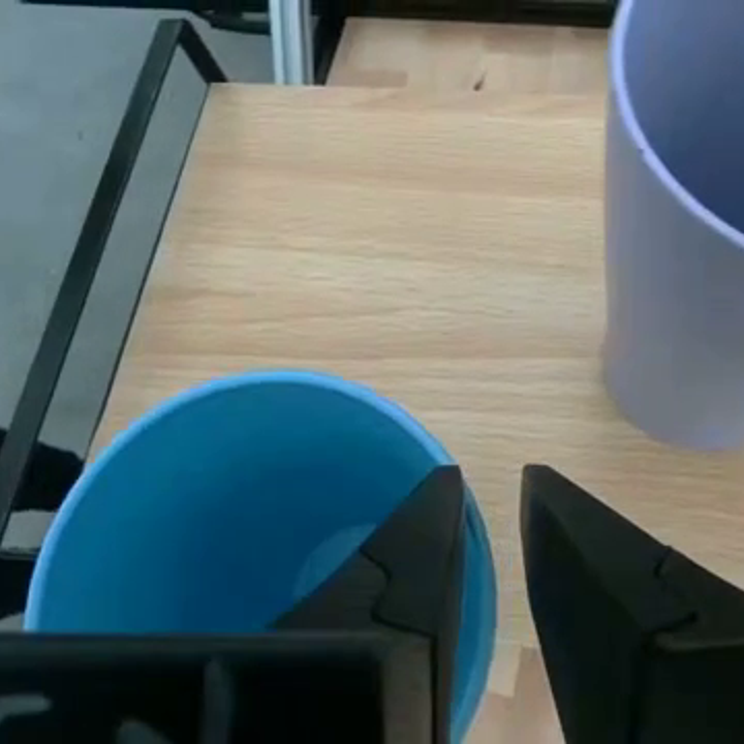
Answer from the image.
Q1. What is the distance that the fingertips are from the short bright blue plastic cup?
a. 4.1 centimeters b. 6.1 centimeters
A1. b. 6.1 centimeters

